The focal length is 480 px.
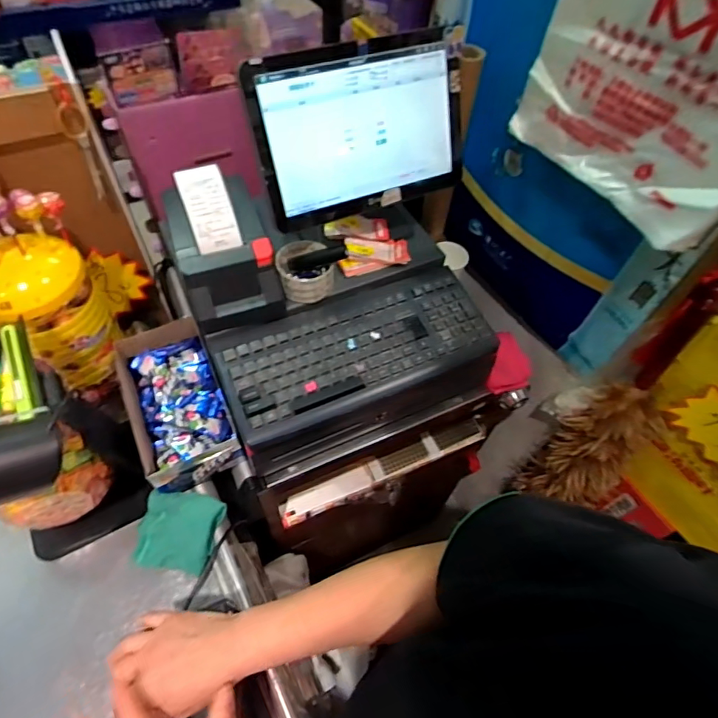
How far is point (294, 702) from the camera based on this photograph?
1.793 ft

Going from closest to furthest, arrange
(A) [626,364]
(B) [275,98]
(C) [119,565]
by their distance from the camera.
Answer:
(B) [275,98], (C) [119,565], (A) [626,364]

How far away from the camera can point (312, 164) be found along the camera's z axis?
0.62 metres

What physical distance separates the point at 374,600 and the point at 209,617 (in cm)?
16.2

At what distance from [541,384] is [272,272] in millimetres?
610

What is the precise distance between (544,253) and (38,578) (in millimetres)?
879

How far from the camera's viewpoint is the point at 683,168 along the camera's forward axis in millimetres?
541

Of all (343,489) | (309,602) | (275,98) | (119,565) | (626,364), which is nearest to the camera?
(309,602)

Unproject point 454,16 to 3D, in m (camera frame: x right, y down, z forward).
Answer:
(0.160, -0.573, 0.799)

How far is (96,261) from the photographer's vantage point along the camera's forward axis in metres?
0.76

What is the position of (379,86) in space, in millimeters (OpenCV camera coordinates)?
(26, -351, 617)

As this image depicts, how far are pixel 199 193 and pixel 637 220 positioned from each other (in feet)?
1.82

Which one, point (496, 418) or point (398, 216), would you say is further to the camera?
point (496, 418)

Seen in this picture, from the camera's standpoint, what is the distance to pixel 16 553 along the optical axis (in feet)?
2.06

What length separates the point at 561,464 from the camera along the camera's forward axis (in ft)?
2.80

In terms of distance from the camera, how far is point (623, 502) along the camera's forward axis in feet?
2.99

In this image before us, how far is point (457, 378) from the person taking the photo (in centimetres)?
74.0

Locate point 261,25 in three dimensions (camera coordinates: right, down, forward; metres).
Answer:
(-0.168, -0.577, 0.827)

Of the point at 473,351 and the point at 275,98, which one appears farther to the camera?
the point at 473,351

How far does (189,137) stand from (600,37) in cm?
62.2

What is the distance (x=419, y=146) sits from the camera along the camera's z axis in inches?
26.90

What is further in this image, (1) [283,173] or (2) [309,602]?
(1) [283,173]

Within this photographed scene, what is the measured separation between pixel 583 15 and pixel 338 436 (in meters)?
0.62
